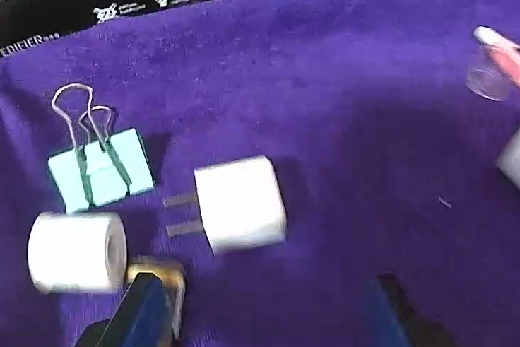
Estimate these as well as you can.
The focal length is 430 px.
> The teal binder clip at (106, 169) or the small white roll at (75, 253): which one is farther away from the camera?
The teal binder clip.
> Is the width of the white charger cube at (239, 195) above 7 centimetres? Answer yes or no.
No.
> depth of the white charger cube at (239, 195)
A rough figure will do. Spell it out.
Sixteen centimetres.
